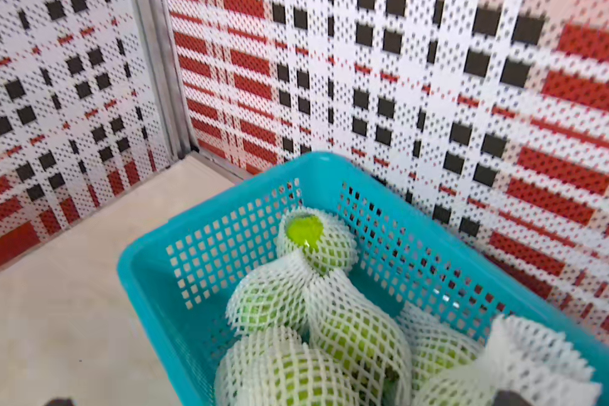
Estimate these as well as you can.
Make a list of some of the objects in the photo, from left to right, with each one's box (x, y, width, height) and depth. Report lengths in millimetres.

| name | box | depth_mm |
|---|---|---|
| green fruit in white net | [226, 252, 92, 82] | 387 |
| green fruit in white net | [276, 208, 81, 65] | 425 |
| green fruit in white net | [398, 303, 84, 91] | 349 |

